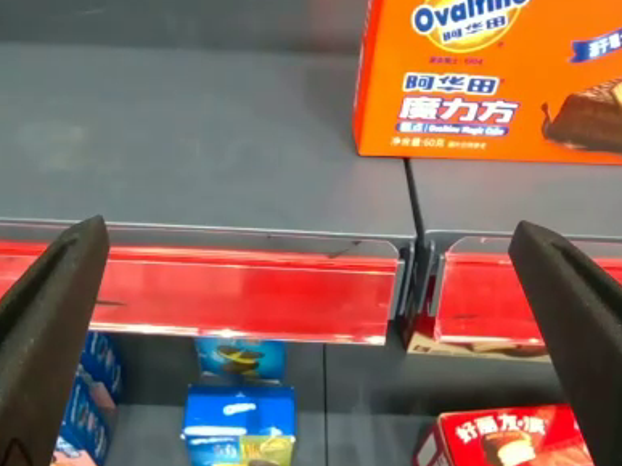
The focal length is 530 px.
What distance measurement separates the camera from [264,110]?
254 millimetres

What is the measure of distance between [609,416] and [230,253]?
139mm

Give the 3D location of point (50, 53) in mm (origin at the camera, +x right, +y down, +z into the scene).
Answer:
(-142, -97, 280)

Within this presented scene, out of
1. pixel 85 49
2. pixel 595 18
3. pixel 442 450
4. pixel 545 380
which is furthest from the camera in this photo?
pixel 545 380

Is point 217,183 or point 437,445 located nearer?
point 217,183

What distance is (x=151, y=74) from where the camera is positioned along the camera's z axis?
0.270m

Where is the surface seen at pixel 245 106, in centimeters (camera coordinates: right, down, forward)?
(-3.2, -6.1, 25.5)

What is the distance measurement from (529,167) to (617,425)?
0.162 meters

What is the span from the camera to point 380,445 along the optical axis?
0.540 meters

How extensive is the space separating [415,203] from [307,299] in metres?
0.059

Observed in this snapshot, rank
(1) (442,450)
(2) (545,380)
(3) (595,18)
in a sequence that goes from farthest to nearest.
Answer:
(2) (545,380) → (1) (442,450) → (3) (595,18)

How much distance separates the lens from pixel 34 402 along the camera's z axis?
79mm

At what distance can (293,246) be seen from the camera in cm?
20.2

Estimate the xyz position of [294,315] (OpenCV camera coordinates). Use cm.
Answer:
(-0.7, 3.3, 21.0)

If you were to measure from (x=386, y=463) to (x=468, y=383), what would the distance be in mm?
132

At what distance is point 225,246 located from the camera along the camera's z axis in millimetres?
202

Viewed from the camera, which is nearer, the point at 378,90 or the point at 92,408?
the point at 378,90

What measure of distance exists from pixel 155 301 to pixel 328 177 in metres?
0.088

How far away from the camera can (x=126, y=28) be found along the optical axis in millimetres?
300

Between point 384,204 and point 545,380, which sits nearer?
point 384,204

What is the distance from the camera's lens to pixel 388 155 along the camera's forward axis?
23.2 centimetres

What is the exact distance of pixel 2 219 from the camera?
0.201m

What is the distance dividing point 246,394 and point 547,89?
1.075ft
